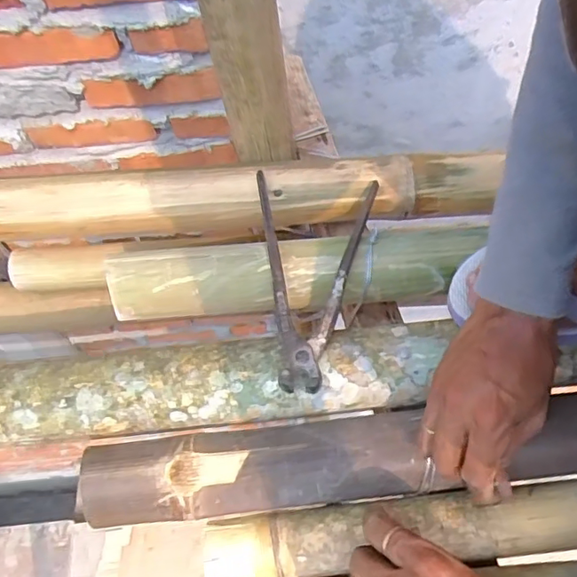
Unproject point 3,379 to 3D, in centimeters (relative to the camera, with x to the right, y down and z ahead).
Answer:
(-22.9, 7.3, 45.6)

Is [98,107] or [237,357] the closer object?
[237,357]

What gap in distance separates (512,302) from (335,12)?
53.8cm

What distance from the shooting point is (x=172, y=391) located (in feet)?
1.450

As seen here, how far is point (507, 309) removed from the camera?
361 mm

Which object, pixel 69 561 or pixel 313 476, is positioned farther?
pixel 69 561

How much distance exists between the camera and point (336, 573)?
403 millimetres

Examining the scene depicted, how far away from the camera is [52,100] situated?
0.837 m

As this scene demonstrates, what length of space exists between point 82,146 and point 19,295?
1.063 ft

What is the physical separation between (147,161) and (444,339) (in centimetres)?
66.7

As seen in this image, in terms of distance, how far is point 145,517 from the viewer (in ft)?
1.370

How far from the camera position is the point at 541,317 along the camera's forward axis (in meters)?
0.350

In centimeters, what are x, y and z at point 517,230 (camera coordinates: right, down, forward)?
(14.5, -3.7, 34.4)

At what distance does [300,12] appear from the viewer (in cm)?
72.7

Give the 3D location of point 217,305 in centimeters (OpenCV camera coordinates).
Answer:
(-6.5, 1.6, 50.7)

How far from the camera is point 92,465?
41.8 cm

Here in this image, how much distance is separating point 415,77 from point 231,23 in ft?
1.579

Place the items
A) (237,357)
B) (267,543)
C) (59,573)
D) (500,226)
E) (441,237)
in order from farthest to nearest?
(59,573) → (441,237) → (237,357) → (267,543) → (500,226)

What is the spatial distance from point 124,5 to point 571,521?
740 millimetres

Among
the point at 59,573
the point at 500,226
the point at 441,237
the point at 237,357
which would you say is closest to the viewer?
the point at 500,226

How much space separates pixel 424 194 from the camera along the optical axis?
1.752 ft

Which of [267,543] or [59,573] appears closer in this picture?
[267,543]

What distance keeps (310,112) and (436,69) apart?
285 mm
